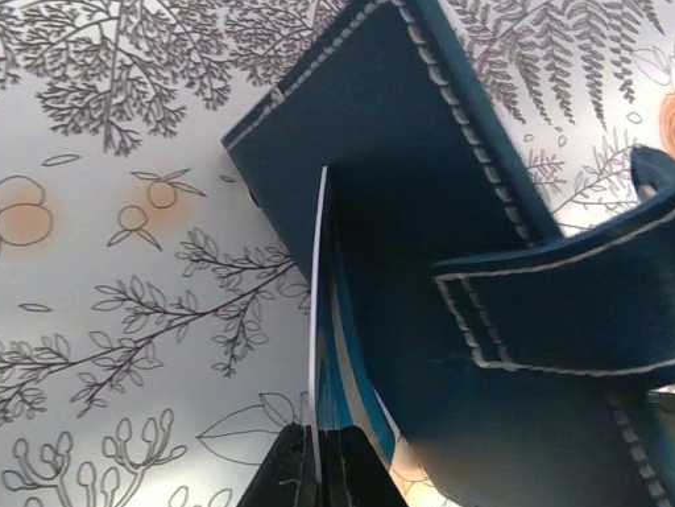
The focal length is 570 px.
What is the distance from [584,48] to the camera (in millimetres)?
220

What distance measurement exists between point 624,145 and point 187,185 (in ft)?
0.561

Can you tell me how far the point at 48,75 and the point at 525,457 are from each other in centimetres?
12.6

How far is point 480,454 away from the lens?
118 mm

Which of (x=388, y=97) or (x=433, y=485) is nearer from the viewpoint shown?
(x=388, y=97)

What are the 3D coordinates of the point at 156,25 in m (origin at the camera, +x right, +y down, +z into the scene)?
(-0.045, -0.056, 0.138)

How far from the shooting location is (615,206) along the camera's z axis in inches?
8.41

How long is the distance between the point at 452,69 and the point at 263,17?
0.318ft

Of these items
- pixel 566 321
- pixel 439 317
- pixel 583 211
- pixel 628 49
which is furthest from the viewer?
pixel 628 49

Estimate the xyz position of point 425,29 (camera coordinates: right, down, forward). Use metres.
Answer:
(0.011, -0.028, 0.071)

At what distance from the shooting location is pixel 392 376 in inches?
5.09

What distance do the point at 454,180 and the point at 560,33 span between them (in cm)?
16.5

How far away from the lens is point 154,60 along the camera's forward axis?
137mm

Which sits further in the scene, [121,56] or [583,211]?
[583,211]

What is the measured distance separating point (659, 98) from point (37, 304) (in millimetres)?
242

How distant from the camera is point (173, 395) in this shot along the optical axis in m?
0.127

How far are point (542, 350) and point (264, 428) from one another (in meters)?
0.078

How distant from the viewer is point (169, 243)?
132 millimetres

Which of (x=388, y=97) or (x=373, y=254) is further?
(x=373, y=254)

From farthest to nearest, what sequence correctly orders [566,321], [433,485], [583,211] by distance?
[583,211], [433,485], [566,321]

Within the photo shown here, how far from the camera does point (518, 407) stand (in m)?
0.096

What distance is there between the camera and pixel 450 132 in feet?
0.251

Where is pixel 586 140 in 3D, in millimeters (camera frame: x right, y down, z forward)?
(91, -41, 211)
